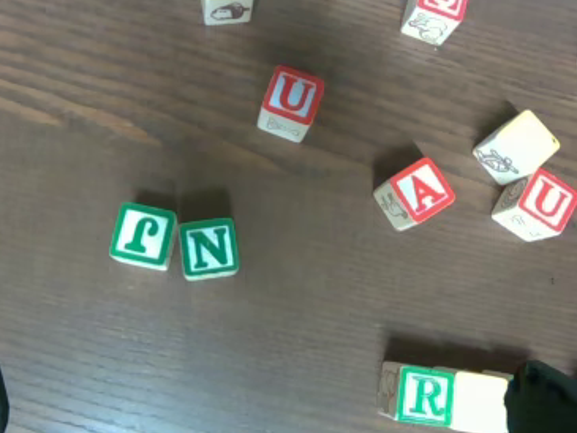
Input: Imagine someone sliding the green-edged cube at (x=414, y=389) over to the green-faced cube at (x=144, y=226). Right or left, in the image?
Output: Left
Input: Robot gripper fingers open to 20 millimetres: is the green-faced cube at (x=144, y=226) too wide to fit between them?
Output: Yes
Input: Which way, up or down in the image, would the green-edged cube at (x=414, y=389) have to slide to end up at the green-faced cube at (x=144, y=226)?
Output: Up
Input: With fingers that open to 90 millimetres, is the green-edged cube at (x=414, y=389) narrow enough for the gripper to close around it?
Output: Yes
